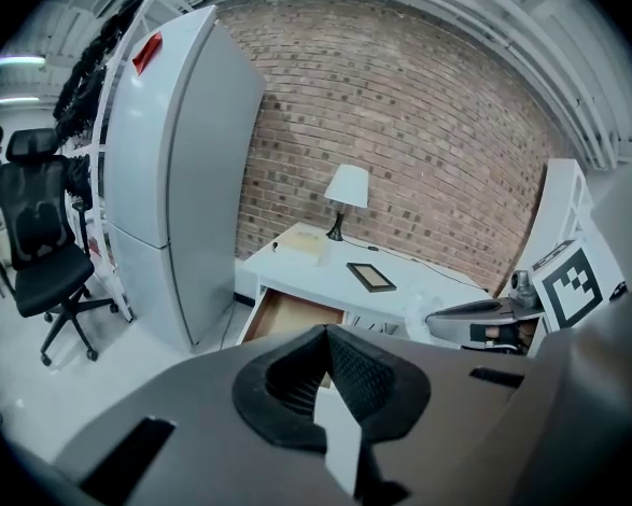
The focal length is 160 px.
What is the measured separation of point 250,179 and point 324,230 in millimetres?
565

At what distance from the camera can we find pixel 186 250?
23.57 inches

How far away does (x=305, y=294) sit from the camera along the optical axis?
49.2 centimetres

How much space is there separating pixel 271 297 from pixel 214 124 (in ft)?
2.430

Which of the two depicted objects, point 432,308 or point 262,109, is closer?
point 432,308

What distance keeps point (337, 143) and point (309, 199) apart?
0.357 m

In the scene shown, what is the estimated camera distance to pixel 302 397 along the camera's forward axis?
77 millimetres

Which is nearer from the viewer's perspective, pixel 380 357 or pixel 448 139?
pixel 380 357

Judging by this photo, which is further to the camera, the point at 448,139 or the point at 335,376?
the point at 448,139

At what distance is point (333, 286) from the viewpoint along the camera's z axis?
444 millimetres

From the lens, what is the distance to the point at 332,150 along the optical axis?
808 mm

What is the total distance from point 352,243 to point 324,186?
36.6 centimetres

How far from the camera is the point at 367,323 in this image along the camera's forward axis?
42.90 inches

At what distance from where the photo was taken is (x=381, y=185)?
845 millimetres

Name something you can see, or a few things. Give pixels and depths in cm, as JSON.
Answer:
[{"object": "desk", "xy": [324, 280], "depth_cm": 46.4}, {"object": "drawer", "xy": [291, 313], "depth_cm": 60.1}]

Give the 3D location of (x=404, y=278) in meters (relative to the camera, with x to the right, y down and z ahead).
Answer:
(0.359, 0.105, 0.609)

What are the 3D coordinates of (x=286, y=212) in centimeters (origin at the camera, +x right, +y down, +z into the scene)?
(-17.9, -24.8, 97.2)

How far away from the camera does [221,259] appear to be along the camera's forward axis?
90.4 centimetres
